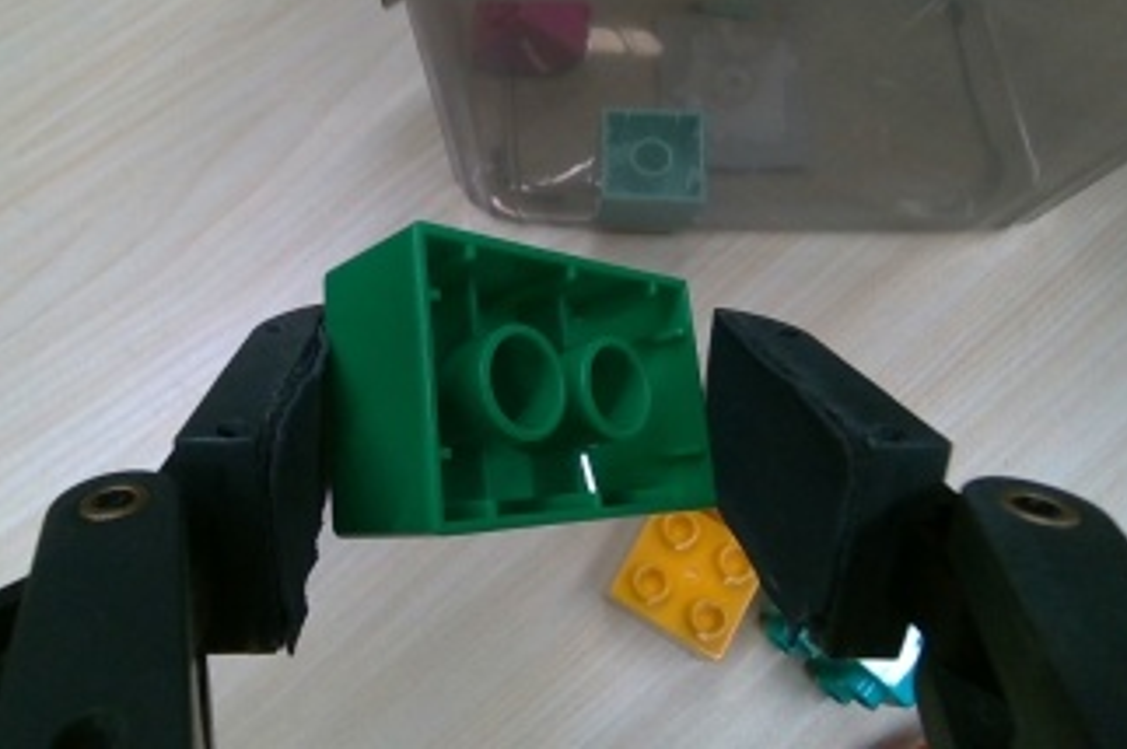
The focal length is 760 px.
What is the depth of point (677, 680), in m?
0.205
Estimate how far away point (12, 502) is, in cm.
23.9
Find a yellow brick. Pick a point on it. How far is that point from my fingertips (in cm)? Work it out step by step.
Where the fingertips would meet: pixel (523, 380), depth ≈ 11.4 cm
Yellow brick: pixel (687, 579), depth ≈ 19.7 cm
Forward = object depth − fingertip depth = 19.7 − 11.4 = 8.3 cm
Right of the fingertips ≈ 5.0 cm
Down from the fingertips ≈ 5.7 cm
Total distance = √(forward² + right² + down²) = √(8.3² + 5.0² + 5.7²) = 11.2 cm
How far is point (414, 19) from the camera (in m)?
0.174
